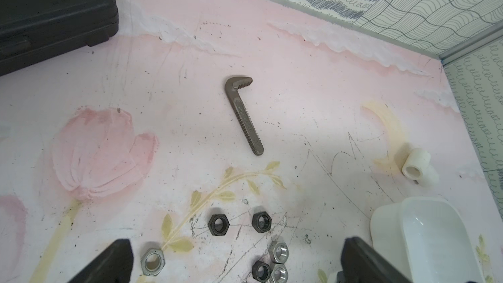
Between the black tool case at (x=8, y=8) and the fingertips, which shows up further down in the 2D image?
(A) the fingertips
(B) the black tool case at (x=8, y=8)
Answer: (A)
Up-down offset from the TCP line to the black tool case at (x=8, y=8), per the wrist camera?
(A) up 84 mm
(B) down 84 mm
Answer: (A)
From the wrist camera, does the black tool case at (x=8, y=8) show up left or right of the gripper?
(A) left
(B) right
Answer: (A)
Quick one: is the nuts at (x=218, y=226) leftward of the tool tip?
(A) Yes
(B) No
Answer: (A)
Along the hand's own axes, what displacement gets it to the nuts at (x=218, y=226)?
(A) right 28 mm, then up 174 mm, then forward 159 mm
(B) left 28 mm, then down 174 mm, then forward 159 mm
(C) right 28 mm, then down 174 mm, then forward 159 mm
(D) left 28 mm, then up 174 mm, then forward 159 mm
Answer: (B)
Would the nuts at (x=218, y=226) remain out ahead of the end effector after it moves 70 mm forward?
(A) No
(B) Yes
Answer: (B)
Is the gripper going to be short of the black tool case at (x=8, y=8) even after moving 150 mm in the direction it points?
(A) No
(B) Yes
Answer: (B)
